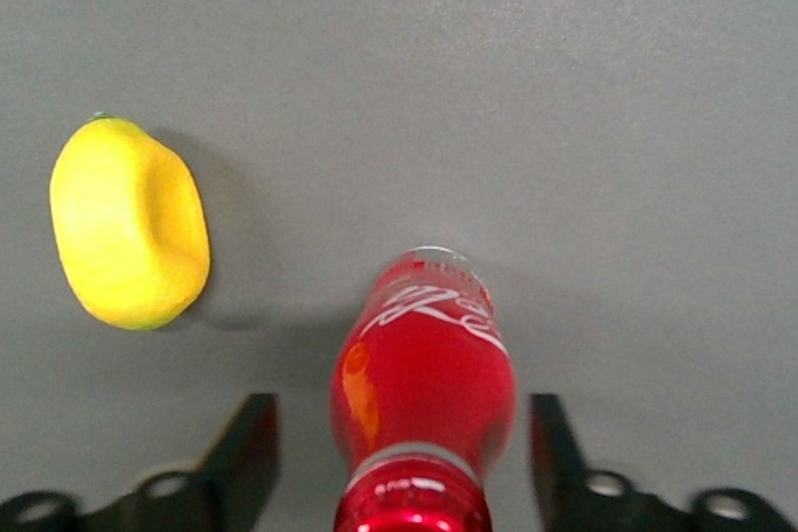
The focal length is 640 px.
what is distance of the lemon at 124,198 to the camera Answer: From the lens, the lemon at 124,198 is about 22.1 centimetres away.
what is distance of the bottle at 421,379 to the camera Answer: From the lens, the bottle at 421,379 is about 13.2 centimetres away.
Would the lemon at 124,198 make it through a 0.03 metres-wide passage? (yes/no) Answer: No
